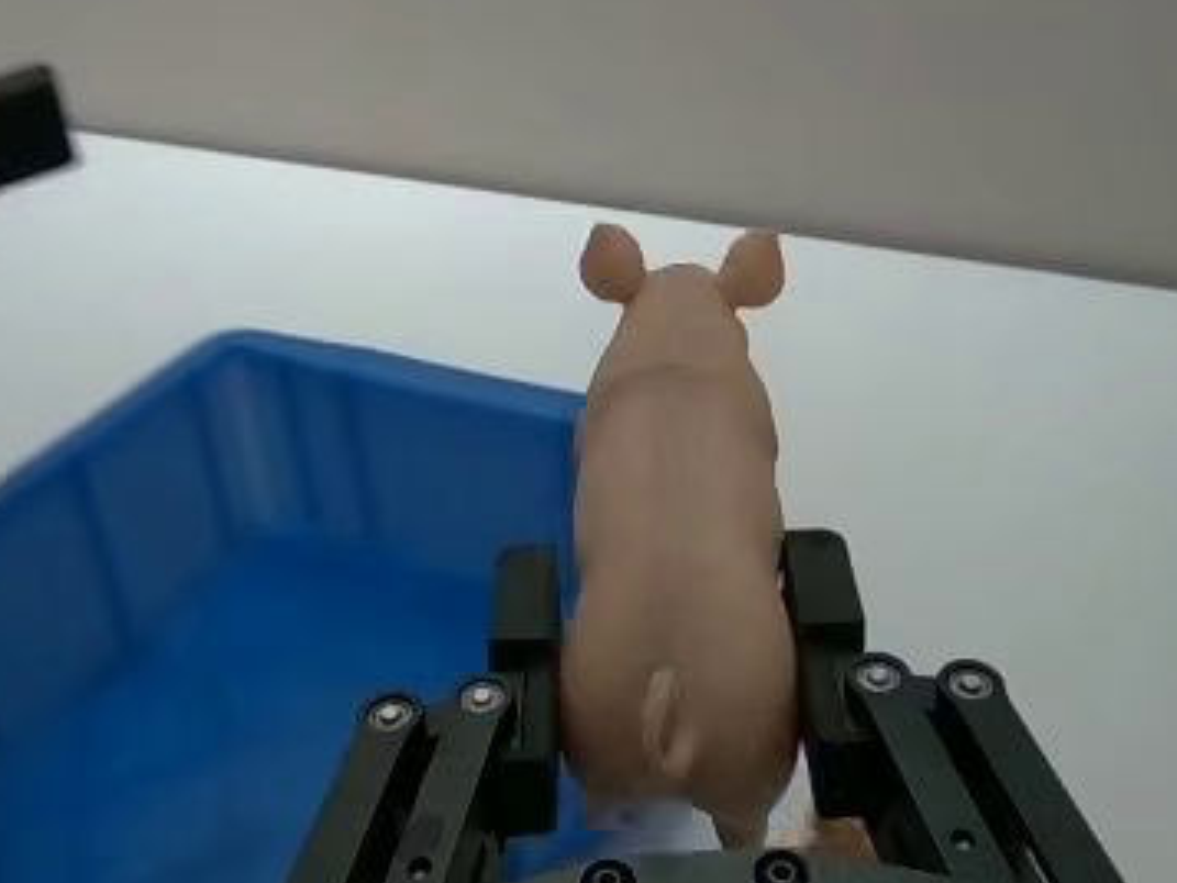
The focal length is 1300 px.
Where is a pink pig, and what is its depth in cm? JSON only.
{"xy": [680, 644], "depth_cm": 14.7}
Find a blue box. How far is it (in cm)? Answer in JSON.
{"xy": [4, 795], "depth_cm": 33.2}
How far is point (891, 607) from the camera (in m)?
0.39
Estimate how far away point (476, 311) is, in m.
0.56
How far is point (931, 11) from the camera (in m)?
0.55
